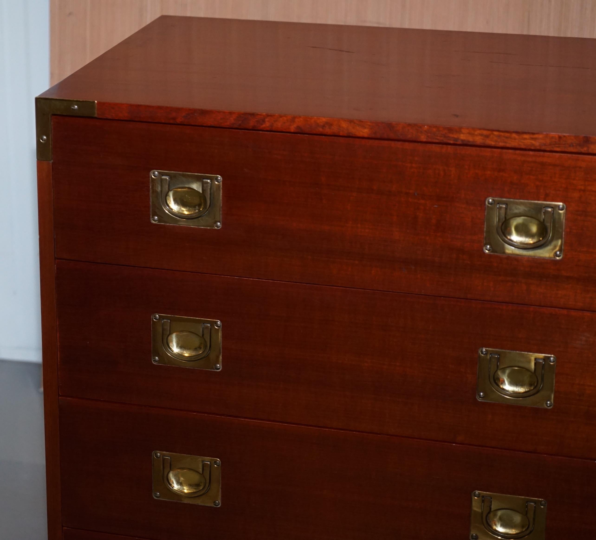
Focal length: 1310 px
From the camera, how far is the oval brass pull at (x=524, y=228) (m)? Somewhere near 1.465 m.
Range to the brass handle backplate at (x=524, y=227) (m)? Roughly 1.465 m from the viewpoint.
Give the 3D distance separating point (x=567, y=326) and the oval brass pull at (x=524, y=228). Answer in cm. They're about 12.6 cm apart.
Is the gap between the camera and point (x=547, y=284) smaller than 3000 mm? Yep.
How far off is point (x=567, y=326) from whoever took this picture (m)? I'd say 1.495 m.
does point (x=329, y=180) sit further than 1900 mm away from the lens Nope.
